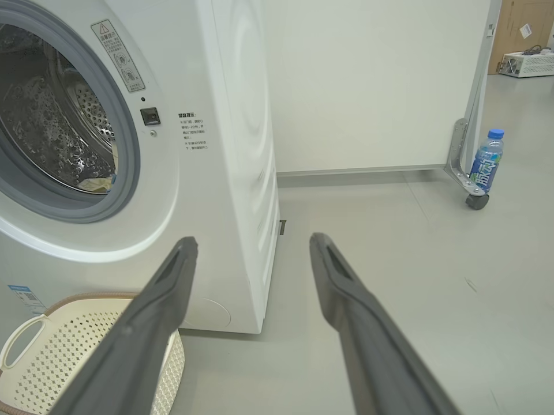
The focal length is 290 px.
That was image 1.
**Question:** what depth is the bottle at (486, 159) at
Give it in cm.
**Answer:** 93.4cm

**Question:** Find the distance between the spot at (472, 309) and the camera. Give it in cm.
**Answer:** 61.5cm

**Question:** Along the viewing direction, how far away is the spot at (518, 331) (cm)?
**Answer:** 56.6cm

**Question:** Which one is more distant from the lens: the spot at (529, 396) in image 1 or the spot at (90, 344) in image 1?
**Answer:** The spot at (90, 344) in image 1

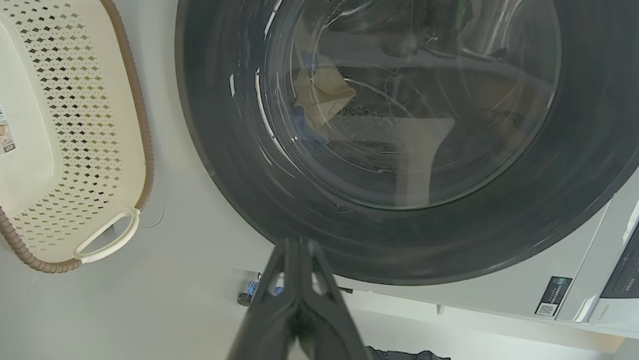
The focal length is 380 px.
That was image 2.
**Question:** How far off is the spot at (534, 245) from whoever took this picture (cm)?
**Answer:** 39.1cm

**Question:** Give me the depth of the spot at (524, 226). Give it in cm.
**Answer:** 39.6cm

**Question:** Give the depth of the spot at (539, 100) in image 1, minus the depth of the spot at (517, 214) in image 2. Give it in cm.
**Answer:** 134.2cm

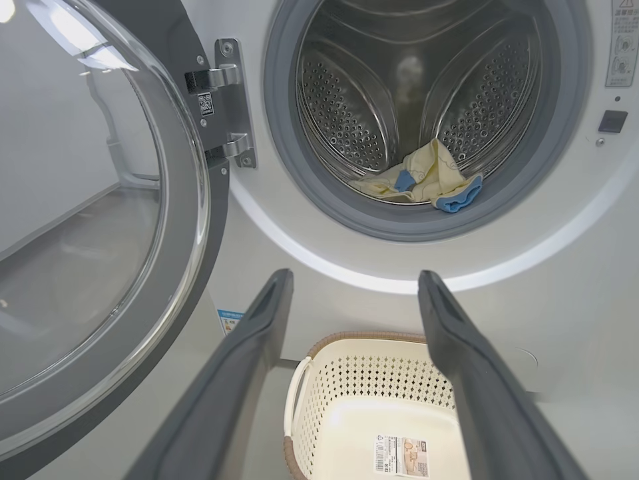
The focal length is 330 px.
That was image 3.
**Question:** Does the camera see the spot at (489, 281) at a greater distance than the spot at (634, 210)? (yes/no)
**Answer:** Yes

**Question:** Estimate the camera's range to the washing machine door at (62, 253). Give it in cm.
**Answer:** 24.3cm

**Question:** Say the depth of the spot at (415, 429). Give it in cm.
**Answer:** 49.7cm

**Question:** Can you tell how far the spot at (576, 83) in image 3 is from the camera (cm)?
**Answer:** 26.7cm

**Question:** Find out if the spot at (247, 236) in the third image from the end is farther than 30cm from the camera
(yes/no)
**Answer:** Yes

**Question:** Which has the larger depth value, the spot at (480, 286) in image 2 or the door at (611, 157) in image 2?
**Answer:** The spot at (480, 286) in image 2

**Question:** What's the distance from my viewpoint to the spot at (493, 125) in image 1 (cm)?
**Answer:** 147.6cm

